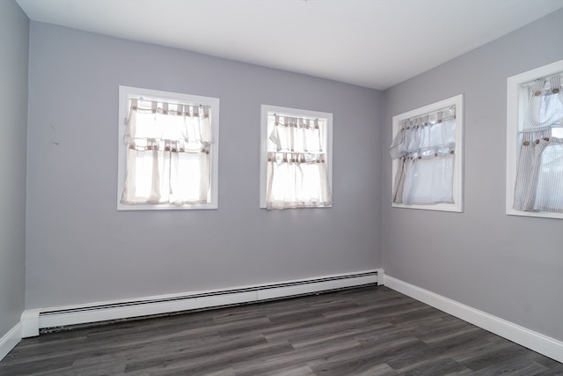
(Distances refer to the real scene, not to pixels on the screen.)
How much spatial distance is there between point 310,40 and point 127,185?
2.28m

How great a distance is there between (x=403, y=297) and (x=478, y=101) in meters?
2.37

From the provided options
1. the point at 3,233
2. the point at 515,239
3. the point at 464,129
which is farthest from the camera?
the point at 464,129

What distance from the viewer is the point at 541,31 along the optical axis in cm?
230

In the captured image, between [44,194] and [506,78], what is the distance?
170 inches

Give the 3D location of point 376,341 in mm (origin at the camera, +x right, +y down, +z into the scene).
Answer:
(828, 1328, 2391)

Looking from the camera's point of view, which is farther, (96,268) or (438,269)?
(438,269)

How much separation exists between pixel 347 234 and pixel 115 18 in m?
3.43

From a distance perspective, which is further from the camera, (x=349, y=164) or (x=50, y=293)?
(x=349, y=164)

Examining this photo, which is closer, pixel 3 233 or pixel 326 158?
pixel 3 233

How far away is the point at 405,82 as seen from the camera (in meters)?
3.62

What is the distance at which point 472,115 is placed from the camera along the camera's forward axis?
2820 mm

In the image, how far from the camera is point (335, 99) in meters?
3.68

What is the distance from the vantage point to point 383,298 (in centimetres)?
337

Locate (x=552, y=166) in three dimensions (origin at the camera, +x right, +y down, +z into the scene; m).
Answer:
(2.18, -0.17, 2.21)

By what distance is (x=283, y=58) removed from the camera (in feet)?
10.1

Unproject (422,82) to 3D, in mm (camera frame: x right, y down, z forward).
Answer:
(1737, -1299, 3391)

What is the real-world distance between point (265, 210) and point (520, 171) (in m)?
2.47

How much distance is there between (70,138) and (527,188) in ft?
13.3

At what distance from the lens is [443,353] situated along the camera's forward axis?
87.4 inches

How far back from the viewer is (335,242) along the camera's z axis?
3.66 meters

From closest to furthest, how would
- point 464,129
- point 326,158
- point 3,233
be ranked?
point 3,233 → point 464,129 → point 326,158

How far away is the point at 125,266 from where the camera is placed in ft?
8.84
